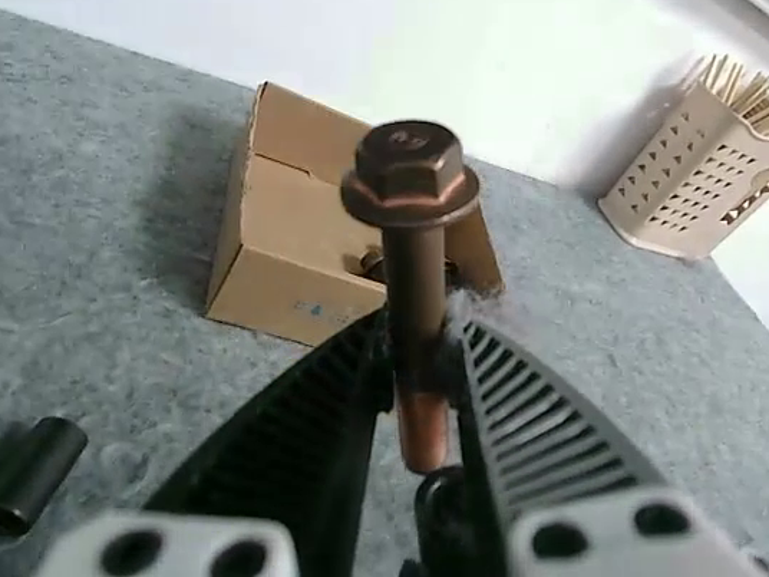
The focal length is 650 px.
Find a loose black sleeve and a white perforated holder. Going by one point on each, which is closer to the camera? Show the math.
Loose black sleeve: pixel (25, 477), depth: about 19.9 cm
White perforated holder: pixel (706, 168), depth: about 59.4 cm
Depths: 19.9 < 59.4
Answer: loose black sleeve
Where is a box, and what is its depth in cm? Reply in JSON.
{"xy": [270, 297], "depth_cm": 29.9}
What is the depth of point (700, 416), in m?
0.47
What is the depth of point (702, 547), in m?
0.07
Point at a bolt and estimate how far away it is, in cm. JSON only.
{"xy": [413, 277], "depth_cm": 10.3}
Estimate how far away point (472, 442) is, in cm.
9.6
